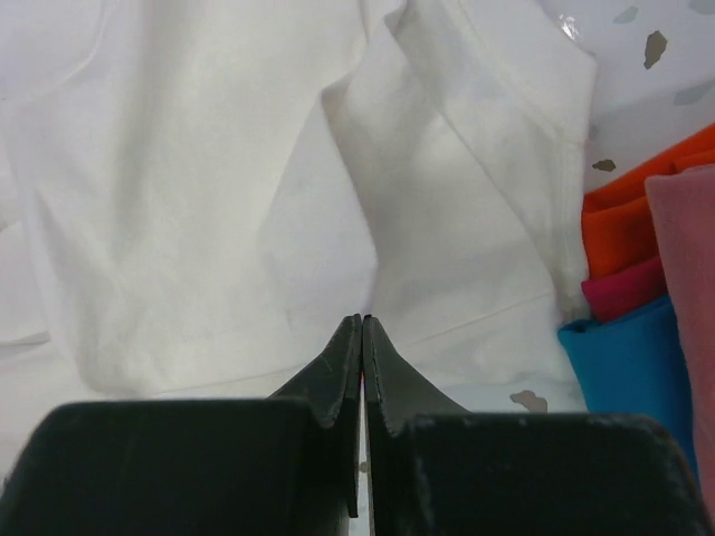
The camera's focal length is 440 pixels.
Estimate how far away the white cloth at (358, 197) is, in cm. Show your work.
True size: about 27.5 cm
Edge pixels: (20, 197), (580, 197)
Size in pixels = 580 - 20 = 560 px
Distance from the camera = focal length * true size / size in pixels = 440 * 27.5 / 560 = 21.6 cm
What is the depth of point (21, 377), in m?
0.30
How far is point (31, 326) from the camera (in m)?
0.28
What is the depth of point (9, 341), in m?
0.29
